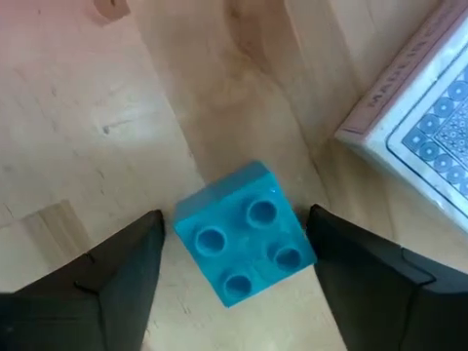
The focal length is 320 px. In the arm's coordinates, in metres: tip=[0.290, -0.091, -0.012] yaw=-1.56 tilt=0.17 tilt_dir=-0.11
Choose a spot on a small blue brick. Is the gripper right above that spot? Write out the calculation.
Small blue brick: at (242, 245)
Where the gripper would land: (241, 224)
Error right in the image ≈ -0.002 m
Error up in the image ≈ 0.002 m
Image right, in the arm's axes = (cos(yaw), sin(yaw)) = (cos(-1.56), sin(-1.56)) = (0.011, -1.000)
Image up, in the arm's axes = (-sin(yaw), cos(yaw)) = (1.000, 0.011)
Move = error right × image right + error up × image up = -0.002 × (0.011, -1.000) + 0.002 × (1.000, 0.011) = (0.002, 0.002) m
Goal = tip + move = (0.290, -0.091) + (0.002, 0.002) = (0.292, -0.089) m
Distance to move = √(0.002² + 0.002²) = 0.003 m
Lined up (within 0.02 m)? 0.003 < 0.02, so yes
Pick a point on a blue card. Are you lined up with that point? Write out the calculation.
Blue card: at (461, 137)
Where the gripper would land: (241, 224)
Error right in the image ≈ 0.060 m
Error up in the image ≈ 0.032 m
Image right, in the arm's axes = (cos(yaw), sin(yaw)) = (cos(-1.56), sin(-1.56)) = (0.011, -1.000)
Image up, in the arm's axes = (-sin(yaw), cos(yaw)) = (1.000, 0.011)
Move = error right × image right + error up × image up = 0.060 × (0.011, -1.000) + 0.032 × (1.000, 0.011) = (0.033, -0.060) m
Goal = tip + move = (0.290, -0.091) + (0.033, -0.060) = (0.323, -0.151) m
Distance to move = √(0.033² + (-0.060)²) = 0.068 m
Lined up (within 0.02 m)? 0.068 ≥ 0.02, so no
